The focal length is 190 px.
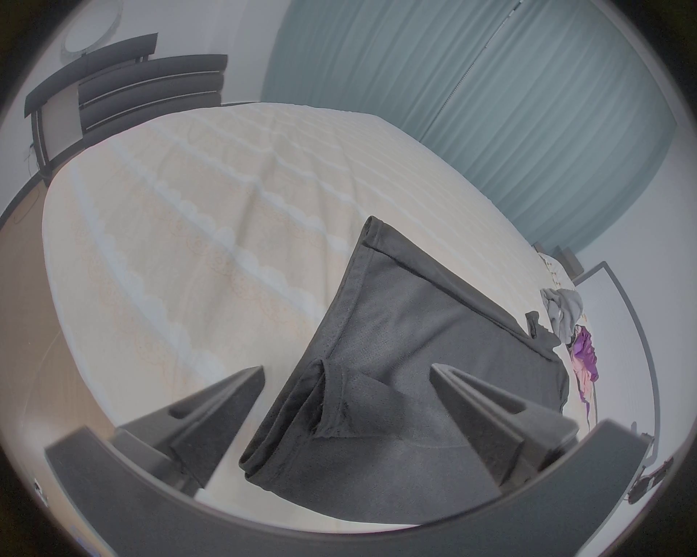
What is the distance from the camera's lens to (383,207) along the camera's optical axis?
0.897ft

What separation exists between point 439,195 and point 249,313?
20.01 inches

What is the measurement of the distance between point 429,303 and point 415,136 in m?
1.55

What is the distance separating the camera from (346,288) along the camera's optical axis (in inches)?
6.37

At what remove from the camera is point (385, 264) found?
0.651 ft

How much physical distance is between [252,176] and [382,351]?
0.24 metres

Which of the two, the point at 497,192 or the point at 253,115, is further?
the point at 497,192

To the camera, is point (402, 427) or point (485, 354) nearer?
point (402, 427)

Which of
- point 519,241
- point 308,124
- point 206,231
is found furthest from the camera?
point 519,241

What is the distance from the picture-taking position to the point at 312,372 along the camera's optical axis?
0.381 ft

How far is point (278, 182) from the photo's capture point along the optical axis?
20.8 cm

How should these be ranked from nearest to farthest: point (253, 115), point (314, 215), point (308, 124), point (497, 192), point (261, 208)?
point (261, 208)
point (314, 215)
point (253, 115)
point (308, 124)
point (497, 192)

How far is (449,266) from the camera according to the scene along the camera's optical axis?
26.9cm

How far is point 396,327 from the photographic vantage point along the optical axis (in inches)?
6.35

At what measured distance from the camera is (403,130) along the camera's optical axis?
1.19 meters

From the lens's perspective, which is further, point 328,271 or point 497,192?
point 497,192

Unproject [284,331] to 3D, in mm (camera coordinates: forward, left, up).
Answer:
(127, 45, -37)

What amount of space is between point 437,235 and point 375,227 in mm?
164

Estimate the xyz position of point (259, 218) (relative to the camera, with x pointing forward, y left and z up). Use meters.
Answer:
(0.167, 0.086, 0.058)

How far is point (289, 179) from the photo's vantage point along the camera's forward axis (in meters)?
0.22

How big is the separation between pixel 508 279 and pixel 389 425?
0.46 meters

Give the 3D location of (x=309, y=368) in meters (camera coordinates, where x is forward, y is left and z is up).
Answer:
(0.117, 0.026, -0.060)

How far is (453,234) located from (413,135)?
1344 mm
